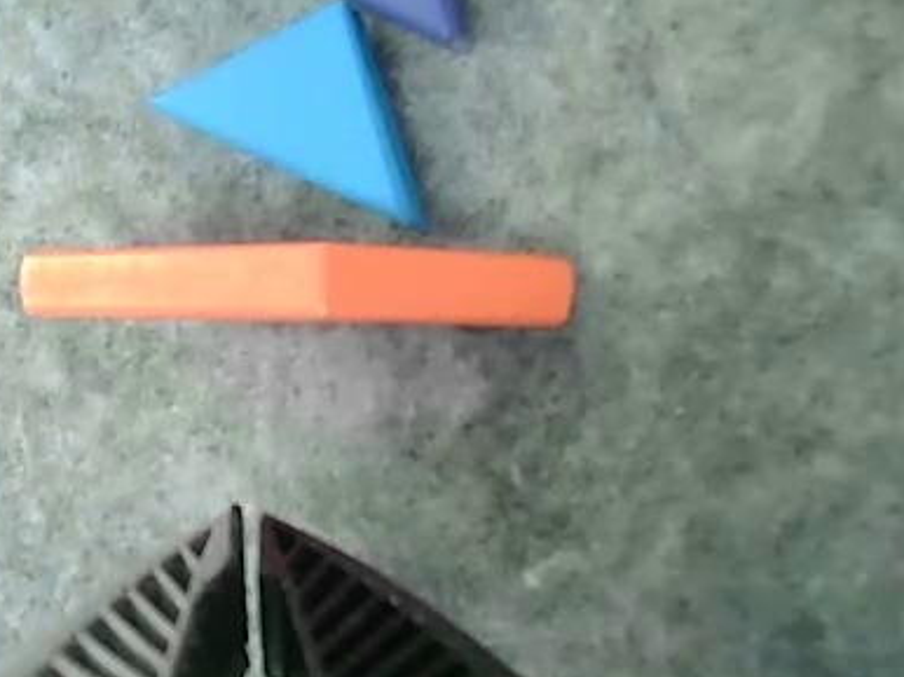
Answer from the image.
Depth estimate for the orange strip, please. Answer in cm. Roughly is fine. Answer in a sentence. The orange strip sits about 14cm away.
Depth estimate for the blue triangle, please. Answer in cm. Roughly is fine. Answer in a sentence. The blue triangle sits about 17cm away.
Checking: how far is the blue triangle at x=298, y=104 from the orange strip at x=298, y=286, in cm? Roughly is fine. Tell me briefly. ~4cm
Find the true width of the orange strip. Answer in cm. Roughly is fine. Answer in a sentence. That'd be about 1cm.
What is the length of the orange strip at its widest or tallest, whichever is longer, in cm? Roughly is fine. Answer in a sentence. I make the orange strip about 8cm.
